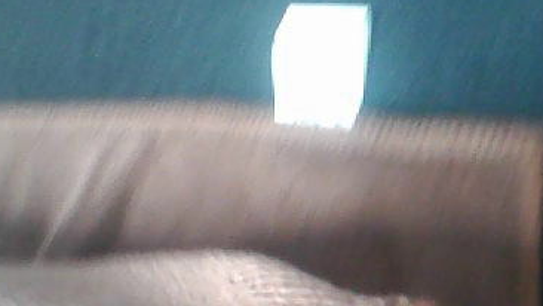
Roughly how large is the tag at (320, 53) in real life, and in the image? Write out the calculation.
Physical size ~ 3.6 cm
Opposite edges: (320, 3), (320, 127)
Size in the image = 127 - 3 = 124 px
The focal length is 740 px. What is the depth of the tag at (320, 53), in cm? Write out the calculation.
Depth = focal length * physical size / size in the image = 740 * 3.6 / 124 = 21.5 cm
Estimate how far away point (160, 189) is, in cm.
24.2
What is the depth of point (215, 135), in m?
0.233
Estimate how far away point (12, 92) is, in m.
0.273
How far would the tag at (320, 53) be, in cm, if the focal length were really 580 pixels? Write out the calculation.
Depth = focal length * physical size / size in the image = 580 * 3.6 / 124 = 16.8 cm
